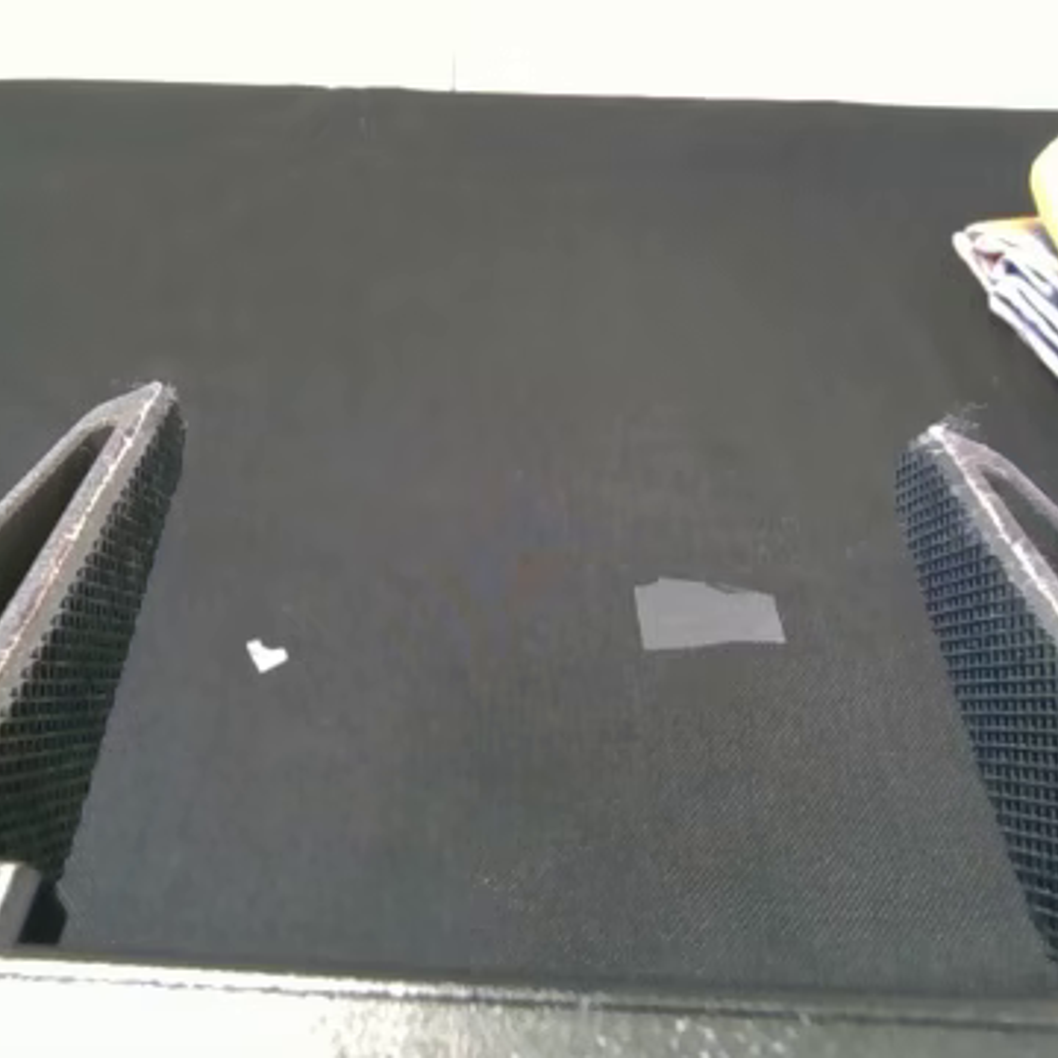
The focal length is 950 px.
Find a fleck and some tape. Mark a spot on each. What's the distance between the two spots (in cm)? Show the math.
Fleck: at (268, 659), depth ≈ 37.7 cm
Tape: at (709, 612), depth ≈ 40.0 cm
Gap in the image plane ≈ 18.2 cm
Depth gap = 40.0 − 37.7 = 2.3 cm
Straight-line distance = √(gap in the image plane² + depth gap²) = √(18.2² + 2.3²) = 18.3 cm
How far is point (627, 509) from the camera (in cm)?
43.7
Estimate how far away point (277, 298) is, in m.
0.53
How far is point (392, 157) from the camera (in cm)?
64.5
